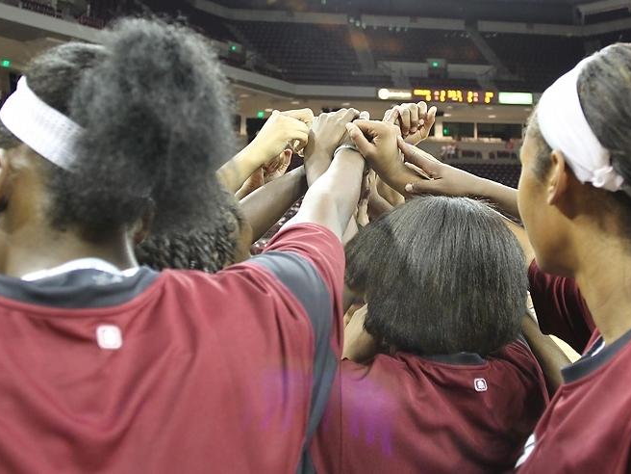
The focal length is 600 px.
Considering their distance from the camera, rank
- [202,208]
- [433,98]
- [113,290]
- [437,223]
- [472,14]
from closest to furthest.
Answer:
[113,290]
[202,208]
[437,223]
[433,98]
[472,14]

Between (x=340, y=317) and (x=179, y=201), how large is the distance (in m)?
0.33

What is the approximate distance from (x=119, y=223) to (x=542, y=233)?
68 centimetres

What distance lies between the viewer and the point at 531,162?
1005 mm

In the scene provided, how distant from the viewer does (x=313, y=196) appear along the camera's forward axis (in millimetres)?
1218

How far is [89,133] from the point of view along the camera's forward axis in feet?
2.79

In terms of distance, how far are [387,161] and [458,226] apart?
392 mm

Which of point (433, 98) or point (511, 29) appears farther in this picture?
point (511, 29)

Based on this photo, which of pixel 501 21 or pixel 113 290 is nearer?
pixel 113 290

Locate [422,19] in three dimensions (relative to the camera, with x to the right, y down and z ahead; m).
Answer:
(4.00, -8.08, 22.03)

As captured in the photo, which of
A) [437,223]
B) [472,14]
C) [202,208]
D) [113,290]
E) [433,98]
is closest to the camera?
[113,290]

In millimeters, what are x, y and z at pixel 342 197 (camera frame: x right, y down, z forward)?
(58, -82, 1252)

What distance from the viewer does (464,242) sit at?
3.83ft

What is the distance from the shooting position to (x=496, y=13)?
2232cm

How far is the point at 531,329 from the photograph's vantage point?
4.53 ft

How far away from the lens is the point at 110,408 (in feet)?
2.46

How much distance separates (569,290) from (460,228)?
1.22ft

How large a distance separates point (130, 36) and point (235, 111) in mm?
248

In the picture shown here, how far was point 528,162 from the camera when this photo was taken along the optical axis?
40.0 inches

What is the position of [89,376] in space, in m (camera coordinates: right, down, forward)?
(-0.28, 0.17, 0.76)

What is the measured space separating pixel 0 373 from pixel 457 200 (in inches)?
35.4

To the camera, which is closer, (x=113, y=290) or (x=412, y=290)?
(x=113, y=290)

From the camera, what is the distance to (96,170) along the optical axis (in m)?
0.85
